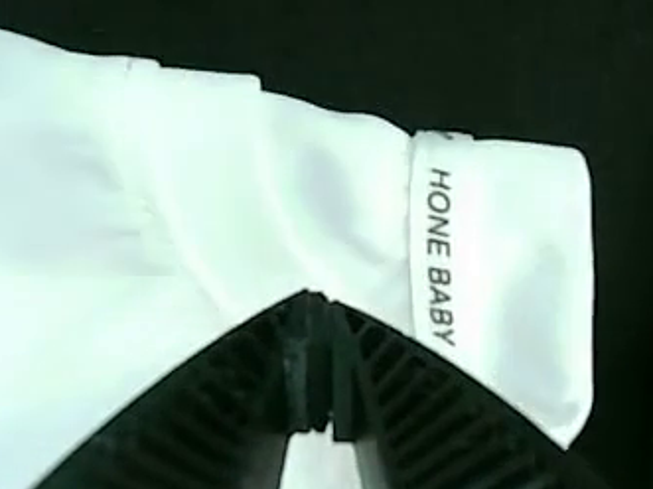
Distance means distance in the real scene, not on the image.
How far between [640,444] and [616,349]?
0.018 metres

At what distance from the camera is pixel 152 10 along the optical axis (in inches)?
6.54

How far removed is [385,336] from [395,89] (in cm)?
6.1

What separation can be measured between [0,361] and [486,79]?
9.9cm

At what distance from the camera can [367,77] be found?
0.166 m

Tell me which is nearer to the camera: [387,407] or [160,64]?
[387,407]

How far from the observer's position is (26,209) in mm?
153

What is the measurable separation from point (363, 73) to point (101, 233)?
55mm

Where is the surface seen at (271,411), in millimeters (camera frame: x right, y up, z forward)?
(-7, -20, 111)

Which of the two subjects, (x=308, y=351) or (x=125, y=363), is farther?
(x=125, y=363)

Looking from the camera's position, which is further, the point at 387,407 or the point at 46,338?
the point at 46,338

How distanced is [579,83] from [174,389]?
0.098m

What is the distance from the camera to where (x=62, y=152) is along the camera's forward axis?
0.495 ft

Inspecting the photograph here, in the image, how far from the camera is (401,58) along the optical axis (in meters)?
0.166

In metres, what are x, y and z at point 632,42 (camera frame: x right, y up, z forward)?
(0.058, 0.038, 0.164)

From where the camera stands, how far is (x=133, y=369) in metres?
0.156

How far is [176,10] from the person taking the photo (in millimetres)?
166

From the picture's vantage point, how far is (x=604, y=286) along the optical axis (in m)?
0.169

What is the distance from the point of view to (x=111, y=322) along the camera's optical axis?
0.512ft

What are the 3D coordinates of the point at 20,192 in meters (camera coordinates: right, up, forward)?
(-0.051, 0.009, 0.152)
